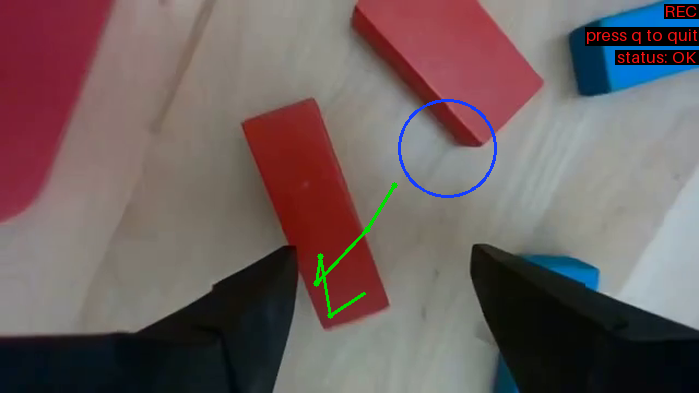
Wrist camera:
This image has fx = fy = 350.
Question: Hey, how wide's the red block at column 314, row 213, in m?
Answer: Roughly 0.024m.

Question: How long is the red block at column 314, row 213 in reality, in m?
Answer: About 0.073m, I think.

